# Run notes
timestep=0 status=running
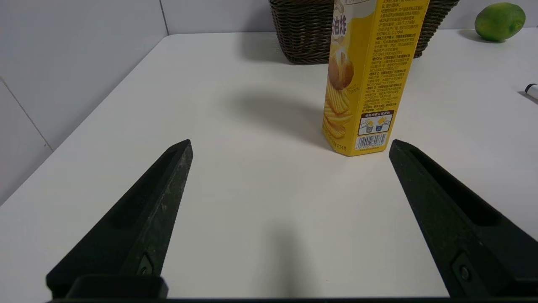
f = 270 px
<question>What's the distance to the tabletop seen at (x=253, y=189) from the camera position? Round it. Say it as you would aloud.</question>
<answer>ten inches</answer>
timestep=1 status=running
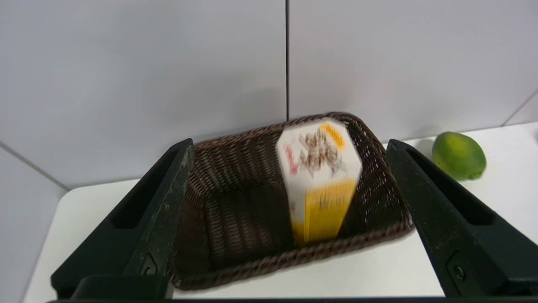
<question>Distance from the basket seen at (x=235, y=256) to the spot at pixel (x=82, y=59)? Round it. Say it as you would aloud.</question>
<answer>thirteen inches</answer>
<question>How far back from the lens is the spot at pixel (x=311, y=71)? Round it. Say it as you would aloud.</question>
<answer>fifteen inches</answer>
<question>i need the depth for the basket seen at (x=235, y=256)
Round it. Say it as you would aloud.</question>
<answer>sixteen inches</answer>
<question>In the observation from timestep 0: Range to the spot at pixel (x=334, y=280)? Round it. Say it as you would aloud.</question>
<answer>seven inches</answer>
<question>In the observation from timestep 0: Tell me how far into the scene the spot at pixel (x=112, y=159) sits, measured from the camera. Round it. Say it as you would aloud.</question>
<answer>eleven inches</answer>
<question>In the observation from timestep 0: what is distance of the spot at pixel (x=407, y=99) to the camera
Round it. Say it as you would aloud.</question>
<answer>fourteen inches</answer>
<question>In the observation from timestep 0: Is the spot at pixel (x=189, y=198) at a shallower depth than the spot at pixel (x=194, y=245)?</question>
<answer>no</answer>
